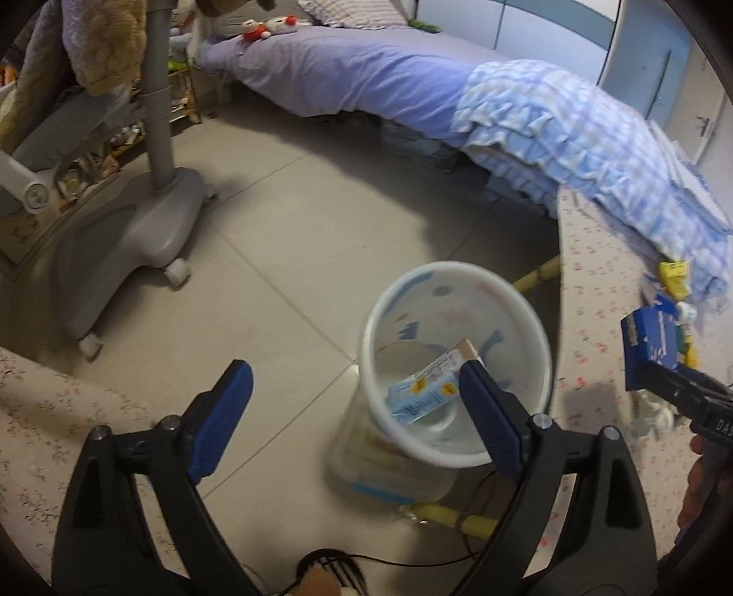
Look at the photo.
Query: the camera and the spot at pixel (376, 476) less than 66 centimetres apart?
[1] No
[2] Yes
Result: 2
Query: Give me the difference in range between the spot at pixel (270, 94) and the spot at pixel (118, 300), the first being farther.
[1] 42.4 centimetres
[2] 29.3 centimetres
Result: 2
Query: If you measured from the camera, would the spot at pixel (300, 345) or the spot at pixel (537, 112) be closer?
[1] the spot at pixel (537, 112)
[2] the spot at pixel (300, 345)
Result: 1
